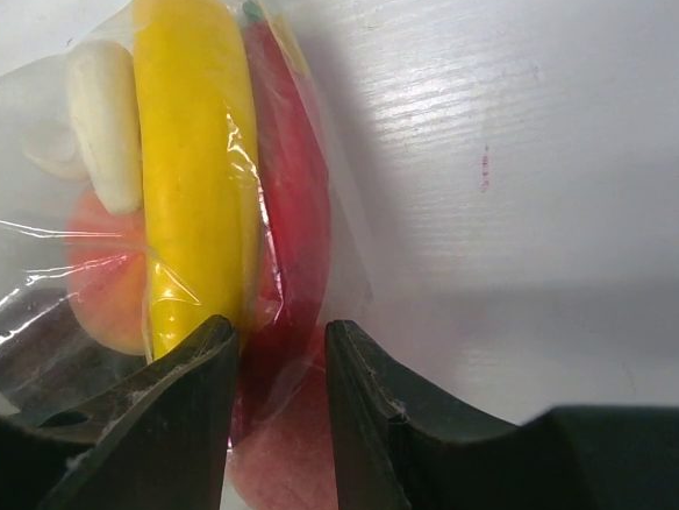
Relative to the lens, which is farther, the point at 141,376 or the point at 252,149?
the point at 252,149

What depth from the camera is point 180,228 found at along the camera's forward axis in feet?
0.438

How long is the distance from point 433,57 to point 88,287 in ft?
0.478

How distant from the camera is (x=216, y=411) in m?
0.115

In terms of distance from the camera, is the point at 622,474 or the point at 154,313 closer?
the point at 622,474

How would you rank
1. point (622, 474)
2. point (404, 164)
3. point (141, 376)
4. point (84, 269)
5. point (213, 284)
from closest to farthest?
point (622, 474)
point (141, 376)
point (213, 284)
point (84, 269)
point (404, 164)

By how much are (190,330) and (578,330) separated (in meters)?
0.135

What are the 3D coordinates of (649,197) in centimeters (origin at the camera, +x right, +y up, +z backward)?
(9.9, 1.8, -17.1)

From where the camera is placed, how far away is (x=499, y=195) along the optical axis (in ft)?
0.608

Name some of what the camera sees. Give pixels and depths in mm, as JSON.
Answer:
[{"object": "red chili", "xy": [293, 183], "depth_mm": 147}, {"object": "yellow banana", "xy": [195, 160], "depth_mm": 136}]

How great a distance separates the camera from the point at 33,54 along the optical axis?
0.246m

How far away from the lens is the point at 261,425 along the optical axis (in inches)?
5.90

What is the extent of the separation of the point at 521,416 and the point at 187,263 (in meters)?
0.140

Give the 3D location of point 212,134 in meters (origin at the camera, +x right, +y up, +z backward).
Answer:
(-0.036, 0.034, -0.139)

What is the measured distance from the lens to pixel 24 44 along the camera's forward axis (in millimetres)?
247

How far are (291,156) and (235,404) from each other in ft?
0.245

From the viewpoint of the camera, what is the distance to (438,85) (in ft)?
0.607

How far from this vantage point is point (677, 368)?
0.177 metres
